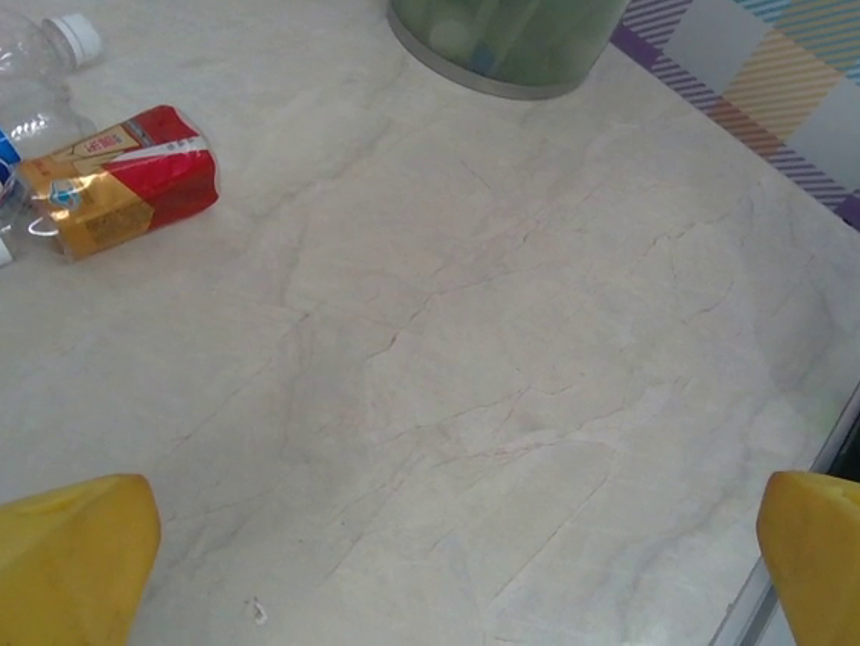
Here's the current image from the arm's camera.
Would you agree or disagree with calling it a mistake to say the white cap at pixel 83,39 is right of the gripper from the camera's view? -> agree
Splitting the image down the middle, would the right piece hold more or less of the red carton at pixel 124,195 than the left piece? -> less
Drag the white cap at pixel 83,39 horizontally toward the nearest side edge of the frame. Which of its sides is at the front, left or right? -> left
